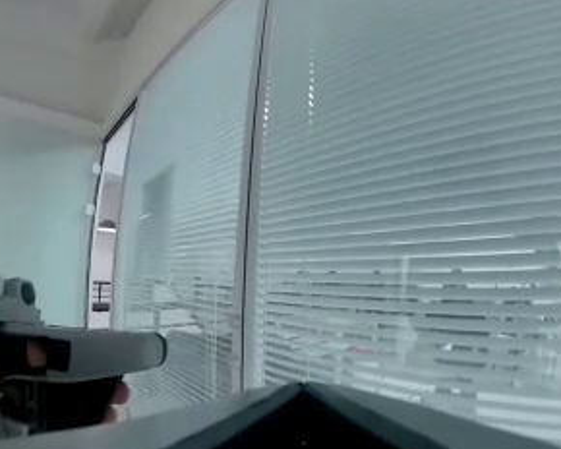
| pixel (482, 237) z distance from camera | 13.8 inches. |
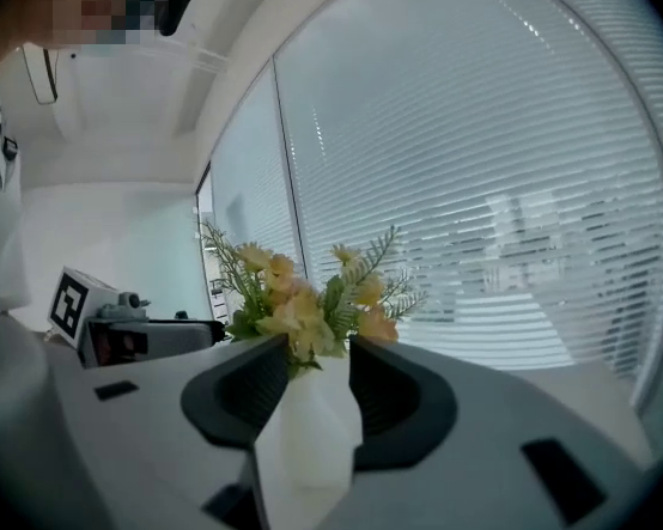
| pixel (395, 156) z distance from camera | 16.1 inches. |
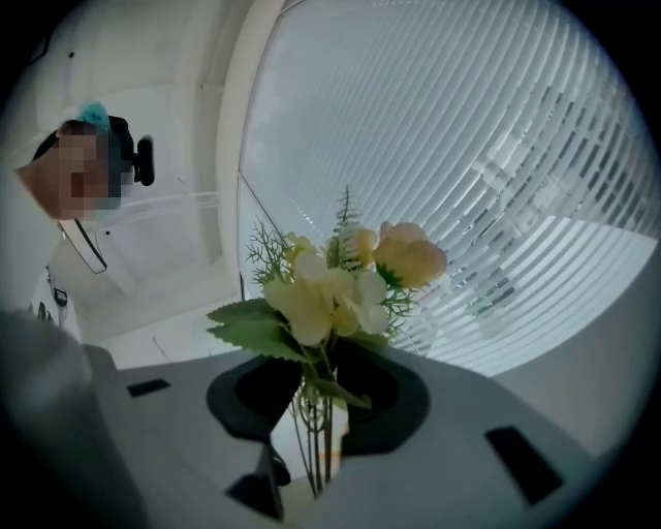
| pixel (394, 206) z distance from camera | 12.2 inches. |
